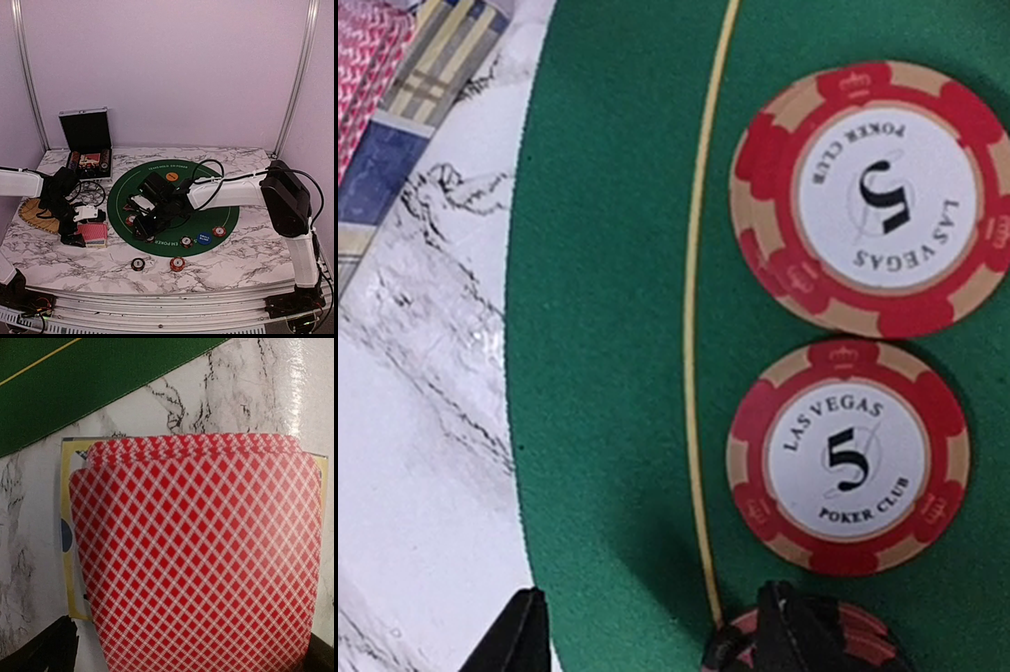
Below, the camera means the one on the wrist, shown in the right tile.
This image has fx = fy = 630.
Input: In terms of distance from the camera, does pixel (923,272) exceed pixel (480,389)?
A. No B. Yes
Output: A.
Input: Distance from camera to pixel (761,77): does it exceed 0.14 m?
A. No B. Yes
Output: A.
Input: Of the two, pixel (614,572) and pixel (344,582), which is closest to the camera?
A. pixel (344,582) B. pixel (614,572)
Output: B.
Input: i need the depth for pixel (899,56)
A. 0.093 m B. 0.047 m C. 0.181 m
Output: A.
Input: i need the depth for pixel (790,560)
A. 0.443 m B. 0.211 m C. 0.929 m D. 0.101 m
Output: D.
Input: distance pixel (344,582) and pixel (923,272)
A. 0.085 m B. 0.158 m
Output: B.
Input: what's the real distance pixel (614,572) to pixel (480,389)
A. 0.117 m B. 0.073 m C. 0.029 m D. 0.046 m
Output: D.
